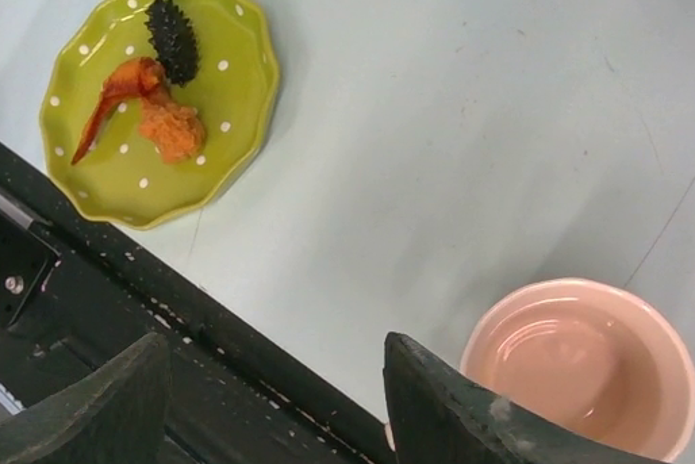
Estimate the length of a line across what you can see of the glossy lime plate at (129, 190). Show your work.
True size ≈ 19.2 cm
Edges: (65, 192), (254, 4)
Apparent size = √((254 - 65)² + (192 - 4)²) = 267 px
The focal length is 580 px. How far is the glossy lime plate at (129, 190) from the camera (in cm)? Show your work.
Depth = focal length × true size / apparent size = 580 × 19.2 / 267 = 41.7 cm
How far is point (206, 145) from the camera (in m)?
0.41
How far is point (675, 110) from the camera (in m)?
0.31
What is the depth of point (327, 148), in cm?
38.4
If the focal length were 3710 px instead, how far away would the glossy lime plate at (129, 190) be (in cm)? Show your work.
Depth = focal length × true size / apparent size = 3710 × 19.2 / 267 = 266.8 cm
